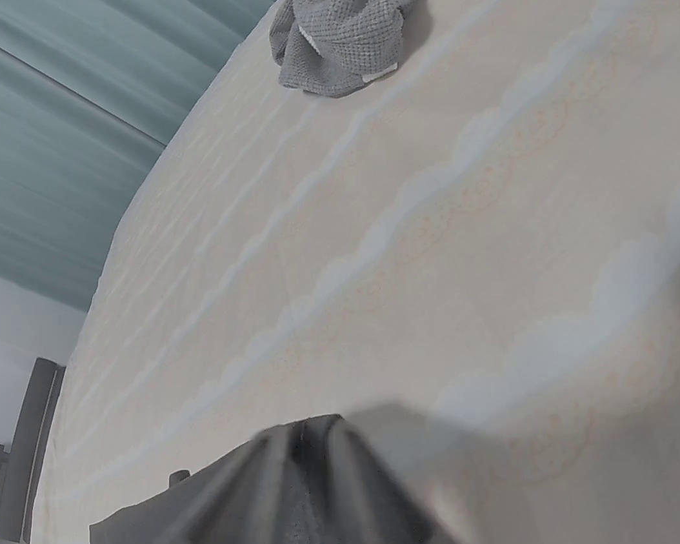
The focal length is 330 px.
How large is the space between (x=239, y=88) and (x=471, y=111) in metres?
0.50

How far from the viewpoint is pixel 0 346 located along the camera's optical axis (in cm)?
153.2

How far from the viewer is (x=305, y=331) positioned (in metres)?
0.15

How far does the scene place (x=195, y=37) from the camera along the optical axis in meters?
1.04

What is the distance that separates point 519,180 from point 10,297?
2.82 metres

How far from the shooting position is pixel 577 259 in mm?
84

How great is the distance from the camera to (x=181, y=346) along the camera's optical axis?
24.1cm

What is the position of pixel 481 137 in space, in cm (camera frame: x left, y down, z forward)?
(-5.7, -5.2, 12.3)

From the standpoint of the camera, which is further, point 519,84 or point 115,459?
point 115,459

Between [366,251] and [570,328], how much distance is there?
3.32 inches

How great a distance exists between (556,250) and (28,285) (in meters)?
2.76

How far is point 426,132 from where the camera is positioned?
5.73 inches

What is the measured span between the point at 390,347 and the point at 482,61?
0.444 ft

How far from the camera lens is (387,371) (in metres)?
0.11

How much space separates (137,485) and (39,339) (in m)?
2.44

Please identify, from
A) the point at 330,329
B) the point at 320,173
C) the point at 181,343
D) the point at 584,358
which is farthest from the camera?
the point at 181,343

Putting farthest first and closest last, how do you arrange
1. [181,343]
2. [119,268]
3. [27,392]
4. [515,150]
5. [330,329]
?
[27,392], [119,268], [181,343], [330,329], [515,150]

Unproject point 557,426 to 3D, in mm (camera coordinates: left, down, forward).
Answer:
(-55, 38, 72)

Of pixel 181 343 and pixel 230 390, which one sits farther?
pixel 181 343

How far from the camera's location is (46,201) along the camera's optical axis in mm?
1349

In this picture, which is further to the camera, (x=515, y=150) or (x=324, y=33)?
(x=324, y=33)

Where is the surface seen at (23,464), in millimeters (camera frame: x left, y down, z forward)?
(1817, 1184, 1283)

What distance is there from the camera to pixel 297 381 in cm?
14.1
